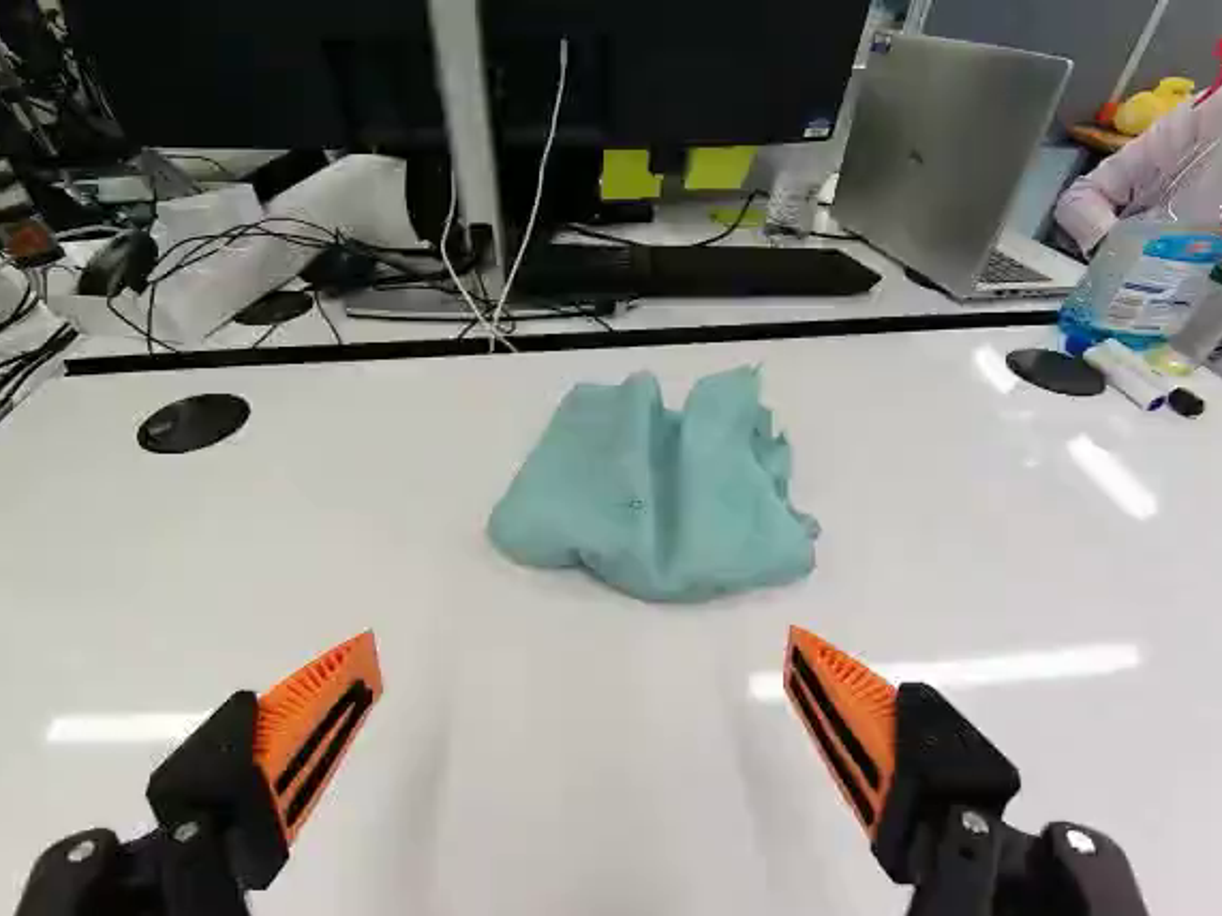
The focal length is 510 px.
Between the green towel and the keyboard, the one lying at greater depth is the keyboard.
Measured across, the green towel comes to 21.1 centimeters.
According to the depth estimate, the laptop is 56.2 centimeters from the camera.
